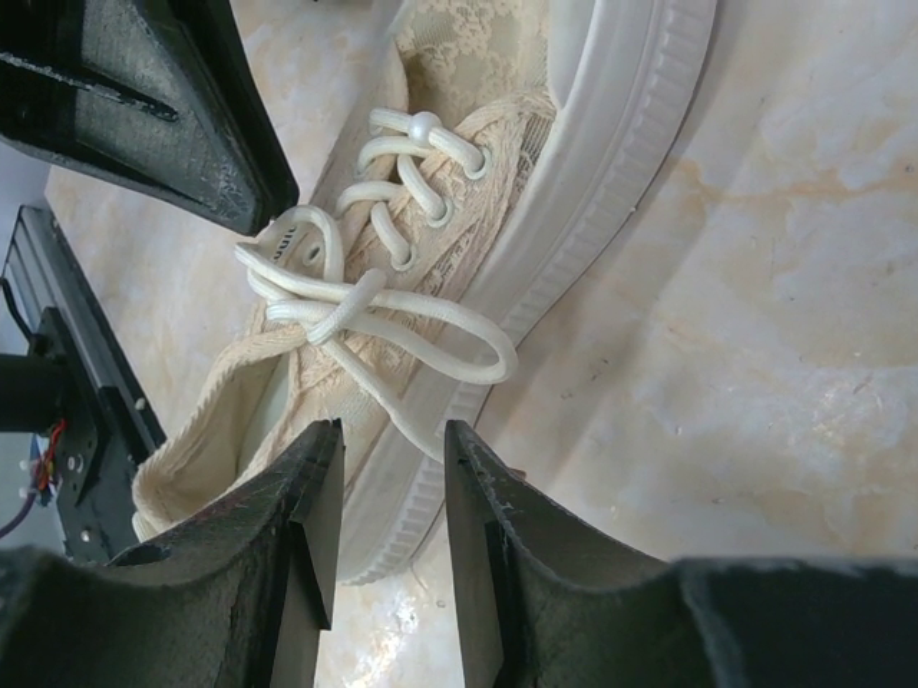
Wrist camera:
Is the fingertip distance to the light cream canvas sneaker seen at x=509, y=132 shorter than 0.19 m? yep
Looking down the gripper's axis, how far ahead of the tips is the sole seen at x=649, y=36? ~0.075 m
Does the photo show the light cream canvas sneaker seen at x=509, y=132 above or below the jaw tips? above
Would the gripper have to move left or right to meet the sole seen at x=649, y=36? right
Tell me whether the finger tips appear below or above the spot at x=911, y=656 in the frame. above
